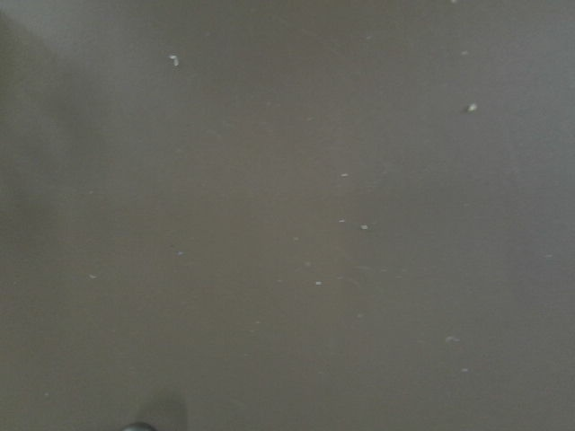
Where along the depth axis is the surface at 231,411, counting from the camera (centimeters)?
22.3 centimeters.
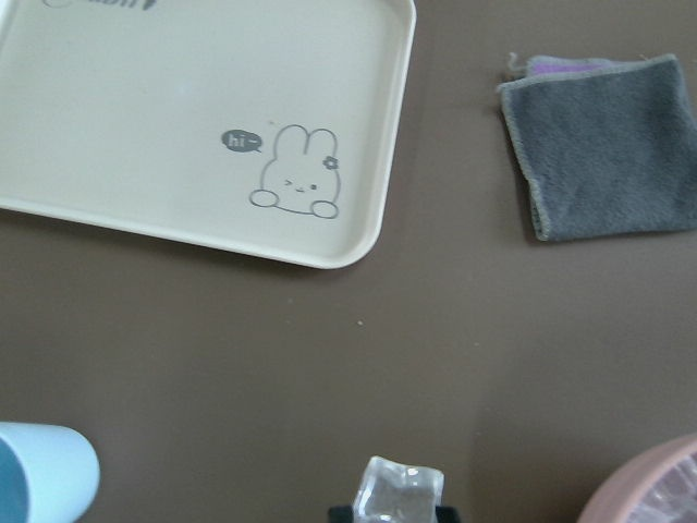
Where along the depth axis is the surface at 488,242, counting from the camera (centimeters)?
33.4 centimeters.
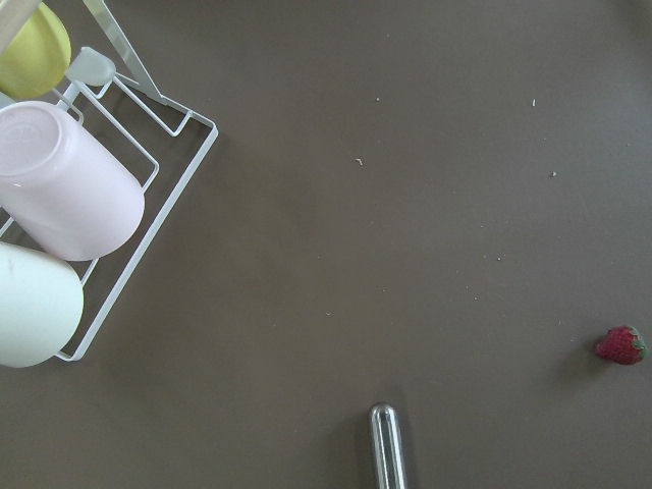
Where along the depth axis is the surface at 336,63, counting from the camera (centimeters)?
44.4 centimeters.
